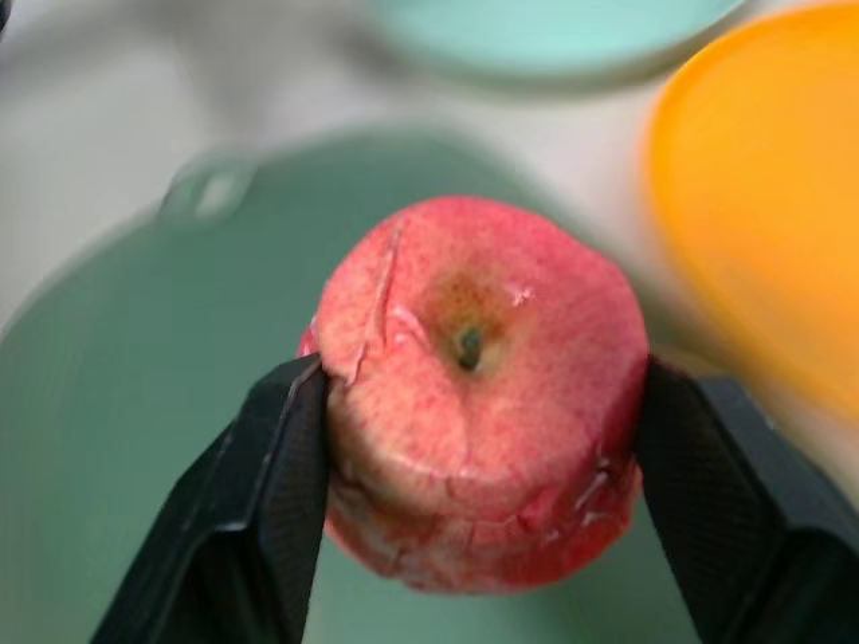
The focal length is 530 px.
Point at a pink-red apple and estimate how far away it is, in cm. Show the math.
Location: (478, 341)
Endpoints: (466, 591), (478, 198)
Apparent span = √((478 - 466)² + (591 - 198)²) = 393 px
Physical span ≈ 6.7 cm
Distance from the camera = focal length · physical span / apparent span = 530 · 6.7 / 393 = 9.0 cm
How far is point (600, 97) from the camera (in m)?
0.228
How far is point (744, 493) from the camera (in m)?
0.062
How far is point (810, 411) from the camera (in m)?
0.152
